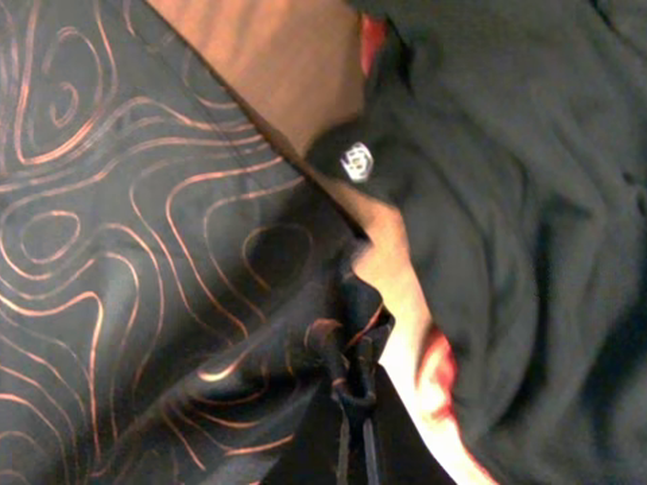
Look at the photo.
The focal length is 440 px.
### Please verify whether the lens is less than 0.2 metres from the spot at (74, 181).
Nope

### Please verify whether the lens is less than 0.2 metres from the spot at (73, 282).
Nope

### Please verify whether the lens is less than 0.1 metres from the spot at (143, 301).
Nope

### Please verify whether the lens is less than 0.6 metres from the spot at (132, 138).
Yep

### Please verify whether the lens is less than 0.15 metres from the spot at (591, 135).
Nope

### Please verify whether the lens is less than 0.4 metres from the spot at (531, 356).
Yep

